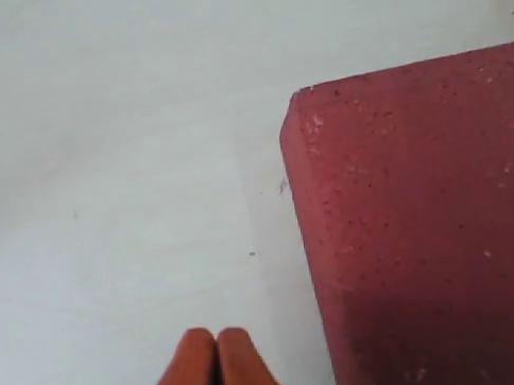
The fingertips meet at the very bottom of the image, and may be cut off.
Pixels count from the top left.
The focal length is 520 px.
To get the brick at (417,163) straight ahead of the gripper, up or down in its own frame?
Up
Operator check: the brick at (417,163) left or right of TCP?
Right
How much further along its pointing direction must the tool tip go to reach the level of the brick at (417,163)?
8.0 cm
